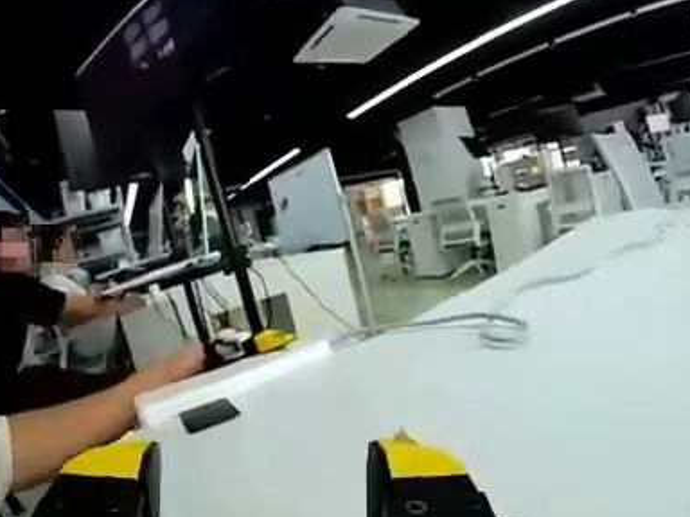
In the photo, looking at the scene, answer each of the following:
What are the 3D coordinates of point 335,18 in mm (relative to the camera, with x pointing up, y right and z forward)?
(1996, 21, 2715)

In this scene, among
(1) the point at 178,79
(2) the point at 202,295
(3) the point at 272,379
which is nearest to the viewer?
(3) the point at 272,379

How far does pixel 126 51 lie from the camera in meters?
0.787

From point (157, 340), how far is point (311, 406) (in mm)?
1493

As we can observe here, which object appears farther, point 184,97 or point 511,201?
point 511,201

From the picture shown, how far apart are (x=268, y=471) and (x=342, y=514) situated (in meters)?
0.072

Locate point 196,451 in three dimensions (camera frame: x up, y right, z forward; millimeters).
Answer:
(-153, -110, 252)

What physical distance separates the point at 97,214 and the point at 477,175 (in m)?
5.698

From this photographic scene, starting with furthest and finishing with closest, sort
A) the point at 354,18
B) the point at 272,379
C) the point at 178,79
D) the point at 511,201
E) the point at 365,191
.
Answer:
1. the point at 365,191
2. the point at 511,201
3. the point at 354,18
4. the point at 178,79
5. the point at 272,379

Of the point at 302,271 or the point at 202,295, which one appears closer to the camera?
the point at 202,295

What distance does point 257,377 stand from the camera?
0.382 metres

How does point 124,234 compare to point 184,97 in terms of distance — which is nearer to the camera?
point 184,97

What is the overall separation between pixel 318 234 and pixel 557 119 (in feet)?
9.837

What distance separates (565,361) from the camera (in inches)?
10.58

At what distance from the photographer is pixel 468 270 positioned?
4.250 meters

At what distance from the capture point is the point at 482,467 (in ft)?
0.590

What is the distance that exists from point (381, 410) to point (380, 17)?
11.167ft

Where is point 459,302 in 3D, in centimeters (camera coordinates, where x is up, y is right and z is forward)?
(-6.0, 16.5, 52.3)

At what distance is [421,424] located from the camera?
243 millimetres

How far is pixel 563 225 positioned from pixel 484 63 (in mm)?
3042

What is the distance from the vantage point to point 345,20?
109.55 inches

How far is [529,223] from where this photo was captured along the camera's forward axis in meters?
3.429

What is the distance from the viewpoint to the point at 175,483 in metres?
0.208
